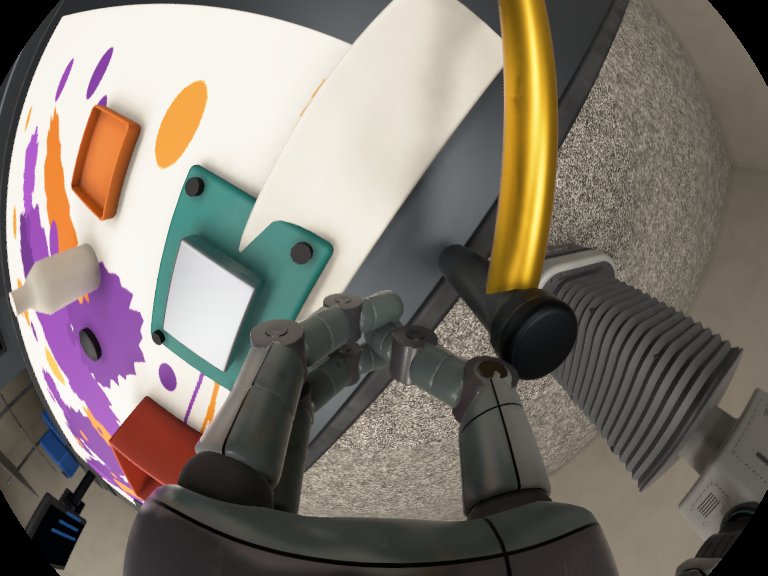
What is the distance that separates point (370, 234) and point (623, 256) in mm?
1567

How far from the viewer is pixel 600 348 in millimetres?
538

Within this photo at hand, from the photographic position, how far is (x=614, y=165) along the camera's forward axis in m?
0.84

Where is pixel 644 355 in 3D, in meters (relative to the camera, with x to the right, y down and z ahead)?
(0.611, 0.158, 0.379)

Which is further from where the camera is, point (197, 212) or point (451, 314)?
point (451, 314)

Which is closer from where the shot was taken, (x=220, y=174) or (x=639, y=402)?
(x=220, y=174)

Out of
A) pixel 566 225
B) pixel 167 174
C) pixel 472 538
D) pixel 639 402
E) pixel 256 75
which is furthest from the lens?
pixel 566 225

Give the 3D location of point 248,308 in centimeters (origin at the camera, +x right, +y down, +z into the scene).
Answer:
(-10.3, 1.6, 18.0)

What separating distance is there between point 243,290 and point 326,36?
21.7 centimetres

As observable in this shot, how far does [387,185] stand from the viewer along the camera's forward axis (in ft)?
0.60

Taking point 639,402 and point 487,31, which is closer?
point 487,31

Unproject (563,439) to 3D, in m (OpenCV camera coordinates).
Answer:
(1.460, 1.232, 1.519)

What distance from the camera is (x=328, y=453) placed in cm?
138.5

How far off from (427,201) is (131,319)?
36.9 cm

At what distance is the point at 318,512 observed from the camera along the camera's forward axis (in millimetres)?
1761

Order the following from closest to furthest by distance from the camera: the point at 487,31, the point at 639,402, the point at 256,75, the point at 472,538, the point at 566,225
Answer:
the point at 472,538 < the point at 487,31 < the point at 256,75 < the point at 639,402 < the point at 566,225

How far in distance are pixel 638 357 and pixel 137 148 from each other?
0.95 m

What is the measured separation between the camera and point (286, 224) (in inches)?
7.11

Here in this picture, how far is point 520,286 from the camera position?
0.10m

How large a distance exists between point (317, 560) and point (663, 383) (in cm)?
69.8

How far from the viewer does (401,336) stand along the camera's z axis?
0.10 metres

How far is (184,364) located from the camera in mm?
238

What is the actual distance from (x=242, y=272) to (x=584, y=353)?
868 millimetres
